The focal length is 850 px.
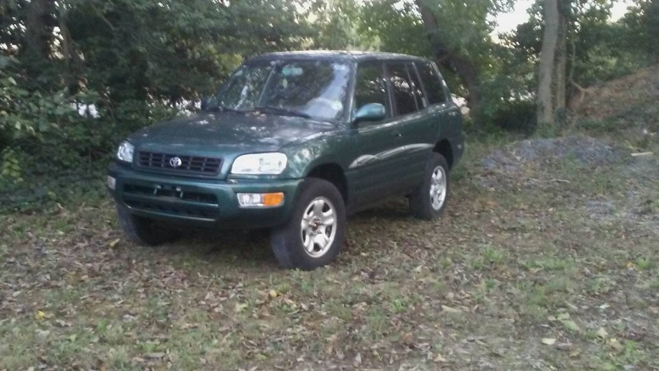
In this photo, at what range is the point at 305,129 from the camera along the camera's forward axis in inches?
282

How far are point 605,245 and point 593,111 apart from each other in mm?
8607

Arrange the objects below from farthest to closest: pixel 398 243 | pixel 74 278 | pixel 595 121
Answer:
pixel 595 121
pixel 398 243
pixel 74 278

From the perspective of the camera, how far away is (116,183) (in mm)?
7049

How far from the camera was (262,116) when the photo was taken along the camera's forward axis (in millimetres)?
7555

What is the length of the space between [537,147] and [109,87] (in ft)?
21.4

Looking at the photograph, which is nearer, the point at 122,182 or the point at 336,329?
the point at 336,329

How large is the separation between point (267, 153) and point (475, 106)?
11339mm

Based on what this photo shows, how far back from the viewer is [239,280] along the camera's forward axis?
6786 millimetres

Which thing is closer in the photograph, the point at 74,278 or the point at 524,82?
the point at 74,278

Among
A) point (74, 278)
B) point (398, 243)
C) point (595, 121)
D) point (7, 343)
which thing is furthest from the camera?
point (595, 121)

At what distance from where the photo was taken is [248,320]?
19.4 feet

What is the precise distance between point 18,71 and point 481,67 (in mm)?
10077

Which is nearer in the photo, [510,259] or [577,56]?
[510,259]

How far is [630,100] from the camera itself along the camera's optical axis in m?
15.8

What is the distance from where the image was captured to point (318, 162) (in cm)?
698

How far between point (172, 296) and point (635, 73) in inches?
526

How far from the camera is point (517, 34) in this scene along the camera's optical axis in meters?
17.0

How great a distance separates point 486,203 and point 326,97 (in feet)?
10.7

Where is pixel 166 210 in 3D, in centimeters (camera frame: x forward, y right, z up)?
(676, -130, -20)

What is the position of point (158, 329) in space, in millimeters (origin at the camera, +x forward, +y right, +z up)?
(5732, -1153, -970)

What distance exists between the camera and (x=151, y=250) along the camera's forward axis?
24.9 feet

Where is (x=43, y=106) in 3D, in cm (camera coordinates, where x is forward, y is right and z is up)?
(878, -297, 82)
